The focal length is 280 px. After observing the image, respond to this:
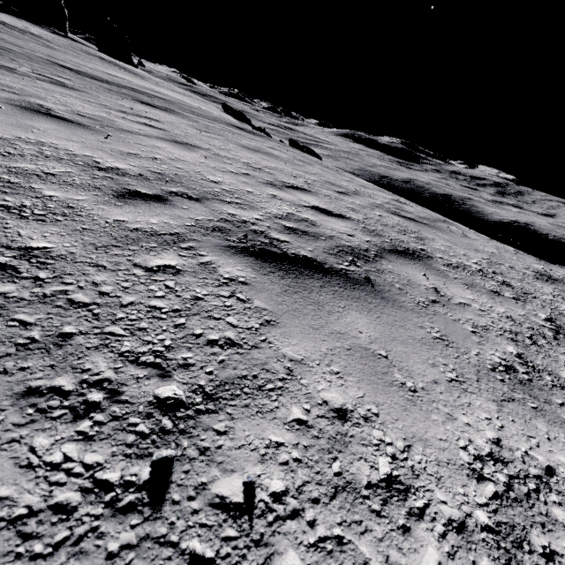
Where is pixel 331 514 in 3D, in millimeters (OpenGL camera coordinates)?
(138, -650, -793)

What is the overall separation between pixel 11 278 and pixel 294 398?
1260 millimetres

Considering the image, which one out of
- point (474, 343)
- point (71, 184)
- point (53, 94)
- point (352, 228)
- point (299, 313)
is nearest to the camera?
point (299, 313)

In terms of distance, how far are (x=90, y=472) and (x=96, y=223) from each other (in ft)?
4.88

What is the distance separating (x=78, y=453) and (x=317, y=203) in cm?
385

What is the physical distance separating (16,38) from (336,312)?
25.9m

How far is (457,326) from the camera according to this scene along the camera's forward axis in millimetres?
2041

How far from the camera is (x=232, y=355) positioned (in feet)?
3.86

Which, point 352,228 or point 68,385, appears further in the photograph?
point 352,228

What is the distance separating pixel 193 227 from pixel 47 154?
5.38 ft

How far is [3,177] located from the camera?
1889 mm

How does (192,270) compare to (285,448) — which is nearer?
(285,448)

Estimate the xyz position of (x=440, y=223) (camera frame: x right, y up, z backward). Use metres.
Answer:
(3.35, 1.25, -6.01)

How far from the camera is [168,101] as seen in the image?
11852 mm

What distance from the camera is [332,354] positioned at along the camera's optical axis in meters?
1.37

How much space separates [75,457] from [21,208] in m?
1.60

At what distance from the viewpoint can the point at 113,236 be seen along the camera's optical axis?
5.52 feet

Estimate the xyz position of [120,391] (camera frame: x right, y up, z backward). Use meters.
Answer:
(-0.52, -0.35, -0.91)

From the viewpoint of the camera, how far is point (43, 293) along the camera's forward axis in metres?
1.16

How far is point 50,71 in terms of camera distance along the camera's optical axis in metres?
8.33

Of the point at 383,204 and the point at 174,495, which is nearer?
the point at 174,495

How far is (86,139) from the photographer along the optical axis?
329 cm

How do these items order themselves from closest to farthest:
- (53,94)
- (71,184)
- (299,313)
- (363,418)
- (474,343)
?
(363,418), (299,313), (474,343), (71,184), (53,94)
